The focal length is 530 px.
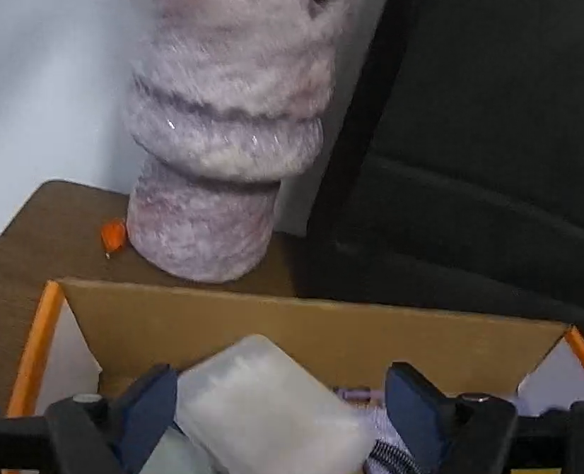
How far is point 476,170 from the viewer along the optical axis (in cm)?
31.7

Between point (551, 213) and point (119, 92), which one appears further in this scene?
point (119, 92)

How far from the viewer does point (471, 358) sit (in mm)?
317

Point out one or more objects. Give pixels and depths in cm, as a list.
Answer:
- fuzzy purple vase [227, 138]: 29.1 cm
- black paper bag [524, 109]: 29.4 cm
- translucent white plastic case [269, 441]: 21.8 cm
- open cardboard box [290, 328]: 27.7 cm

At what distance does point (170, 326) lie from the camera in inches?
10.35

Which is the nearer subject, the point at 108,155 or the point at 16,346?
the point at 16,346

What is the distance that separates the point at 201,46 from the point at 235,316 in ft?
0.467

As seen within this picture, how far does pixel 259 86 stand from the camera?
275 mm

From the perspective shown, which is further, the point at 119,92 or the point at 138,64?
the point at 119,92

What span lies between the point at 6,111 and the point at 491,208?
0.409 meters

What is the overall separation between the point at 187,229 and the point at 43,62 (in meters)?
0.205

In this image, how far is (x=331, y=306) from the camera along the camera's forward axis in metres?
0.275

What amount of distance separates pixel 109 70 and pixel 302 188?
19.1 centimetres

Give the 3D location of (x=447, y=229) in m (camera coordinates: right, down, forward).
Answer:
(0.102, -0.005, 0.338)

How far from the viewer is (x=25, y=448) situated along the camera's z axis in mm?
86

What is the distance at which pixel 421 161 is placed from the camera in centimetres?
31.3

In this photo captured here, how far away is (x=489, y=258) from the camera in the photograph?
0.350 metres

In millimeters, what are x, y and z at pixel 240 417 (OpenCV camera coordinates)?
(-23, 80, 225)
